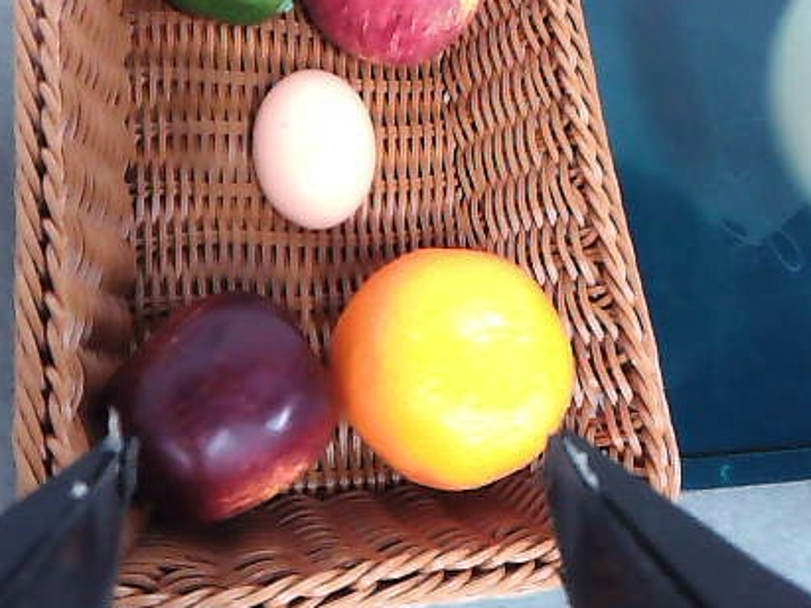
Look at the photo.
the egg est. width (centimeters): 4.2
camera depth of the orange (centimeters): 26.7
